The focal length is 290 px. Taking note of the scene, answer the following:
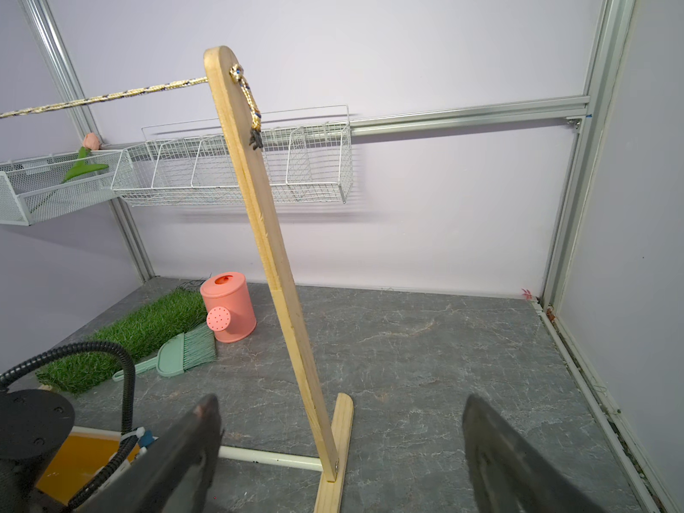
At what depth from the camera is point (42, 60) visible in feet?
2.292

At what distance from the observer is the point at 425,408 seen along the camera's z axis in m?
0.473

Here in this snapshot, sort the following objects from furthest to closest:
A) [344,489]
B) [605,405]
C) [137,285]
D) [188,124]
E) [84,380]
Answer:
[137,285] > [188,124] > [84,380] > [605,405] > [344,489]

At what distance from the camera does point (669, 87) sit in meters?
0.381

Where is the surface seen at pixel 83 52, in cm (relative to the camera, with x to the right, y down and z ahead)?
(-65.7, -48.2, 70.7)

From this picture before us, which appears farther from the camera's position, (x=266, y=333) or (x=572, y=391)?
(x=266, y=333)

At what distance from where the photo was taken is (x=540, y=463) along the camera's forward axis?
0.068 meters

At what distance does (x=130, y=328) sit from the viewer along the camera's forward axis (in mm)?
639

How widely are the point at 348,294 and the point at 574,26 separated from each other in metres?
0.650

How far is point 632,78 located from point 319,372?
26.84 inches

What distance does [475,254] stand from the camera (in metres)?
0.667

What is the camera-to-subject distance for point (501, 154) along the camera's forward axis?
0.573 meters

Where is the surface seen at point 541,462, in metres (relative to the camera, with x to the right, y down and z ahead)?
(0.046, 0.045, 0.068)

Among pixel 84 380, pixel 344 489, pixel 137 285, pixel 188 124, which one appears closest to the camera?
pixel 344 489

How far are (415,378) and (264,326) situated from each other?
35.7 cm

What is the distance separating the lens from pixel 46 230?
2.320ft

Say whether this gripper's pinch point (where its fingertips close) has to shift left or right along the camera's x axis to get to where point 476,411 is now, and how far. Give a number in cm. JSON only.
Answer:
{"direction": "right", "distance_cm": 4.1}

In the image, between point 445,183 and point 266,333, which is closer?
point 445,183

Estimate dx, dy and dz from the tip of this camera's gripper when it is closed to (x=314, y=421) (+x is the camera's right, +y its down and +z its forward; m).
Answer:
(-0.029, 0.122, 0.226)

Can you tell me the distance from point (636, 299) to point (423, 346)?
0.330 metres

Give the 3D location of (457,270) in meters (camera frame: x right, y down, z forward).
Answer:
(0.277, 0.030, 0.693)

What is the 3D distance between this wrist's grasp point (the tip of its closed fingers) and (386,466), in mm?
384

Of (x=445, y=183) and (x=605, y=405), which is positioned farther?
(x=445, y=183)

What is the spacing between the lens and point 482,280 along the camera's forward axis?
68.8 cm

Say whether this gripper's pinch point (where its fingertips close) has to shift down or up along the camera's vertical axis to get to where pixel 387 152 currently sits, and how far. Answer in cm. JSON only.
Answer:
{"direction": "up", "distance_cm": 26.1}

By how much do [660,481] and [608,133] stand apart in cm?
47.6

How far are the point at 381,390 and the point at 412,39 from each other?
59.5cm
